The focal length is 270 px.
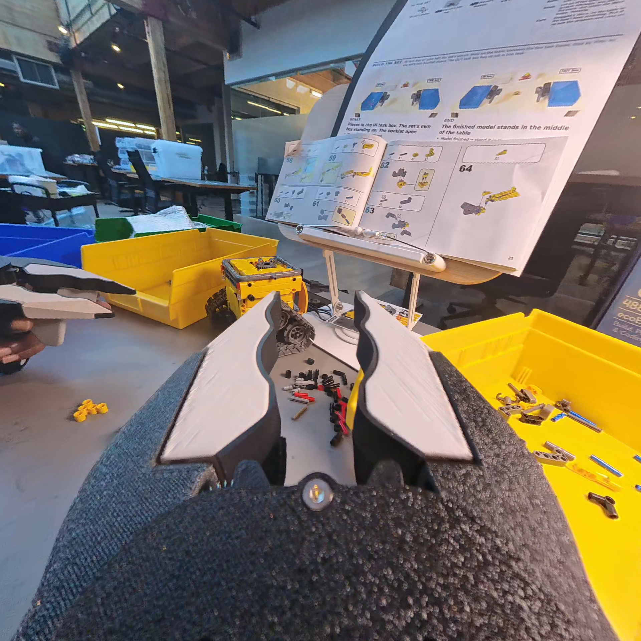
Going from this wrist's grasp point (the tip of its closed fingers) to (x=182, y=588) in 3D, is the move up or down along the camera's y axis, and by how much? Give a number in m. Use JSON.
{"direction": "down", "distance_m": 0.055}

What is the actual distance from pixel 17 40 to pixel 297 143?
8.617 m

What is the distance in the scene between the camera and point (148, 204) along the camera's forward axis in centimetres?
321.6

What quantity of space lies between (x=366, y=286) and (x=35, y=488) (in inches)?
101.76

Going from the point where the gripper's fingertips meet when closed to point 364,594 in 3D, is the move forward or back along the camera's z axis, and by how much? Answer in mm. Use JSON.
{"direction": "back", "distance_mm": 112}

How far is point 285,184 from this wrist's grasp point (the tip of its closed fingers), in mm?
353

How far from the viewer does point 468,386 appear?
0.080 m

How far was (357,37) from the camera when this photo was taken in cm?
343.9

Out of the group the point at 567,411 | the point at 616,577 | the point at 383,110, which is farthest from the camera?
the point at 383,110

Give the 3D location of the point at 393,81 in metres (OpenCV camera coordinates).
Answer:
(0.096, -0.315, 0.354)

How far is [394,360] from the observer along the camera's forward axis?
0.089 metres

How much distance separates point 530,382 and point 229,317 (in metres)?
0.434

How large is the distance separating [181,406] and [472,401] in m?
0.081

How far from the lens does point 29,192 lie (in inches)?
64.59

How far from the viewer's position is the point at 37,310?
246 millimetres

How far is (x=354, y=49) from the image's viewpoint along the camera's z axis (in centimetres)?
350.5

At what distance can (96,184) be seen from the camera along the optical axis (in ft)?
15.806

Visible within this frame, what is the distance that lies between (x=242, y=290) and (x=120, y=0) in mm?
6028

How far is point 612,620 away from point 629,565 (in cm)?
5.0

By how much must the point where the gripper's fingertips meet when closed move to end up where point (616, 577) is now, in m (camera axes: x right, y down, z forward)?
(0.205, 0.193, 0.034)

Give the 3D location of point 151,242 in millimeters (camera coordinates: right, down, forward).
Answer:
(-344, -159, 548)

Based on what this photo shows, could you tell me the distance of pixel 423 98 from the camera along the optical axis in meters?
0.331

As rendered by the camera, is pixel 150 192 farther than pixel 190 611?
Yes

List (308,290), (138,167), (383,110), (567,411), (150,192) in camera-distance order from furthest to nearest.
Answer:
(150,192) → (138,167) → (308,290) → (383,110) → (567,411)

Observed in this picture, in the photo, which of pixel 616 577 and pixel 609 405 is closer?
pixel 616 577

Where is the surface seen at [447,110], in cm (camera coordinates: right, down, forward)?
(14.9, -24.6, 31.5)

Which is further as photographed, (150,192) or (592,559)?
(150,192)
